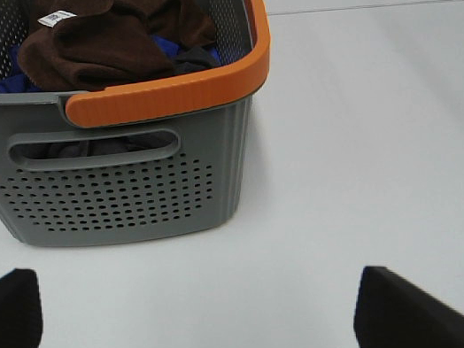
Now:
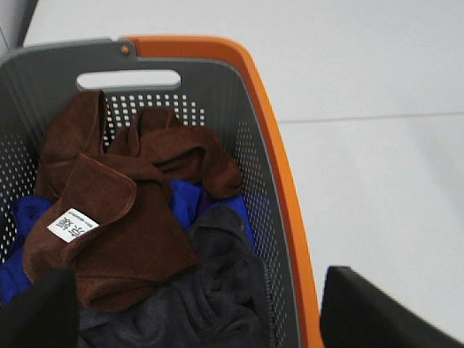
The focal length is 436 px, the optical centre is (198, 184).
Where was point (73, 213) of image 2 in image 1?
[60, 12]
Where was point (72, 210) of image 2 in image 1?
[60, 11]
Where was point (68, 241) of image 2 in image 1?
[55, 25]
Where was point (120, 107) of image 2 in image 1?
out of view
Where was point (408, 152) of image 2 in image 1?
[372, 30]
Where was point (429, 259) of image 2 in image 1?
[390, 99]
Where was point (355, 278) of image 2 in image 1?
on the gripper
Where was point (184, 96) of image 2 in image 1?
out of view
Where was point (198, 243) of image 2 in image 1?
[176, 66]
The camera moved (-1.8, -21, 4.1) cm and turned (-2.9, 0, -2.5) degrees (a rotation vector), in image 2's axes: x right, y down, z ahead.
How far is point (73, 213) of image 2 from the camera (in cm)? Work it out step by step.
In image 1: (60, 12)
Lens distortion: small
With the camera's turn undone = (60, 12) rotated by (2.9, 0, 2.5) degrees = (65, -20)
Disparity in y = -20 - 213 = -233 px
Pixels from centre = -20 - 184 = -204 px
Depth = (focal length * move down - pixels from centre * move ahead) / disparity = (436 * (-21) - (-204) * 4.1) / (-233) = (-9156 - (-836.4)) / (-233) = -8319.6 / (-233) = 35.7 cm
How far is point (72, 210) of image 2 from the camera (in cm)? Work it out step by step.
In image 1: (60, 11)
Lens distortion: small
With the camera's turn undone = (60, 11) rotated by (2.9, 0, 2.5) degrees = (65, -21)
Disparity in y = -21 - 210 = -231 px
Pixels from centre = -21 - 184 = -205 px
Depth = (focal length * move down - pixels from centre * move ahead) / disparity = (436 * (-21) - (-205) * 4.1) / (-231) = (-9156 - (-840.5)) / (-231) = -8315.5 / (-231) = 36.0 cm
